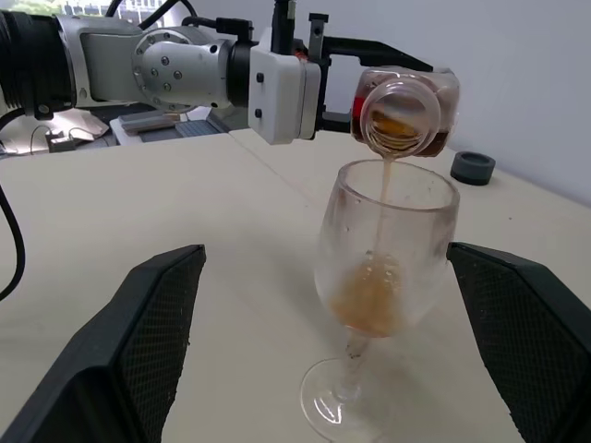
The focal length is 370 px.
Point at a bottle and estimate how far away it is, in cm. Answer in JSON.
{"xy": [403, 111], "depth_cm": 17.5}
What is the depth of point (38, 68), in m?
0.224
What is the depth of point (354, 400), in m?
0.259
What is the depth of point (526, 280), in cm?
7.2
